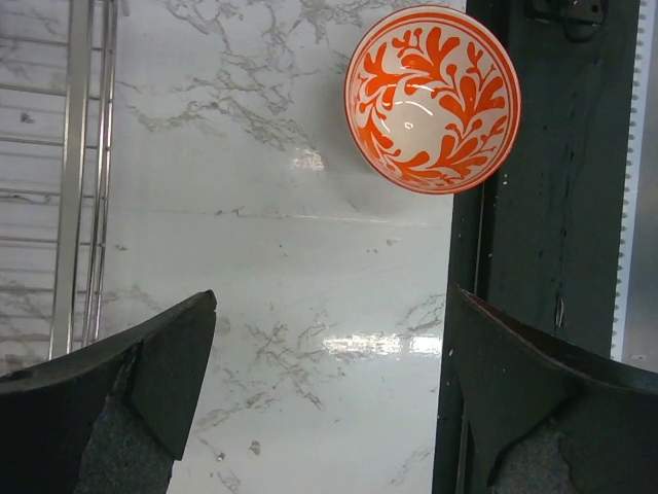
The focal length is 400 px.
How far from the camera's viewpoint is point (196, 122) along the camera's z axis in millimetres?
278

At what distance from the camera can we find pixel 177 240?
0.278 m

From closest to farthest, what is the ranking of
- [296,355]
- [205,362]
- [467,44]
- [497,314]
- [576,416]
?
[576,416], [497,314], [205,362], [467,44], [296,355]

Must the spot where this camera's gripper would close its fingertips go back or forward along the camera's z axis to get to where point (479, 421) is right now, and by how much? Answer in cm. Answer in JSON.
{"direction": "back", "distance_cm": 3.4}

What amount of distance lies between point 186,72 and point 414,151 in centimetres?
16.8

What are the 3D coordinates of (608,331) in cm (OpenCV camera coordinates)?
(22.7, 6.9, 33.1)

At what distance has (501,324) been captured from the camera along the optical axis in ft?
0.343

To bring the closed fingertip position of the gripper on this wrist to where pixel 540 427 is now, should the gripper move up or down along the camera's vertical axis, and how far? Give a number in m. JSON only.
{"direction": "down", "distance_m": 0.018}

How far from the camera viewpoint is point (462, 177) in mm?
257

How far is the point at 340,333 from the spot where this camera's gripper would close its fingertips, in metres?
0.157

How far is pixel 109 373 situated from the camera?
7.9 centimetres

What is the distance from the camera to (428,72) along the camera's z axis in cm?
28.1

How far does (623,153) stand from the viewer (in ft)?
1.074

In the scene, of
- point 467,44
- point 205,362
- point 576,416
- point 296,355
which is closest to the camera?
point 576,416

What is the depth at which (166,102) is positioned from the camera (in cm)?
27.4

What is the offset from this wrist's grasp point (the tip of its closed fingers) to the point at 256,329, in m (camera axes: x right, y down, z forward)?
(-0.055, 0.040, 0.140)

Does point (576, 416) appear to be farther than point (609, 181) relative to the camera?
No

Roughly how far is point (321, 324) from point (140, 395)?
0.209 metres

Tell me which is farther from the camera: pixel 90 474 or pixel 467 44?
pixel 467 44

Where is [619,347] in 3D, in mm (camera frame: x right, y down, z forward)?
(238, 83, 334)

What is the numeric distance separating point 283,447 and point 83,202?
222 millimetres

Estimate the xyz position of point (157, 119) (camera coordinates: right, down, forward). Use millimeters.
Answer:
(-121, -88, 273)

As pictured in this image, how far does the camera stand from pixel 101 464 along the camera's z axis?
7.7 cm

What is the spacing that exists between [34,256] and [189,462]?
0.177 meters

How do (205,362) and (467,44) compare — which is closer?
(205,362)

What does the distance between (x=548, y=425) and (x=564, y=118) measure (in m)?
0.311

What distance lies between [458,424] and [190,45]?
1.131 ft
